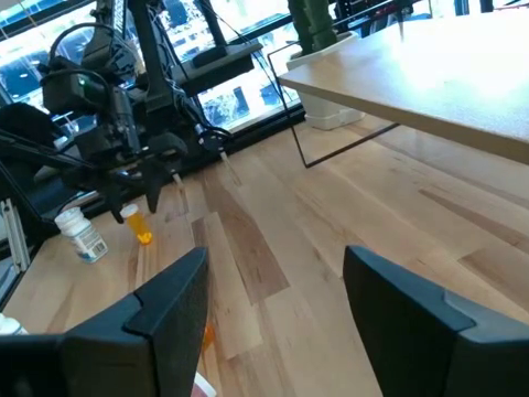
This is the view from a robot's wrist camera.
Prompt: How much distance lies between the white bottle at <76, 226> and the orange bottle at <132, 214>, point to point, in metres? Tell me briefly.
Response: From the white bottle at <76, 226> to the orange bottle at <132, 214> it is 0.086 metres.

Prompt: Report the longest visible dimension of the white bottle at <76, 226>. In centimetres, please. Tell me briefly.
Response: Along its longest axis, the white bottle at <76, 226> measures 8.9 centimetres.

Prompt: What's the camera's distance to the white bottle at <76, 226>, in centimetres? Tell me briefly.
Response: The distance from the camera to the white bottle at <76, 226> is 53.3 centimetres.

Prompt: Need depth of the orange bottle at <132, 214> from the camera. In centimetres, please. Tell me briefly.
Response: The camera sees the orange bottle at <132, 214> at a depth of 53.5 centimetres.

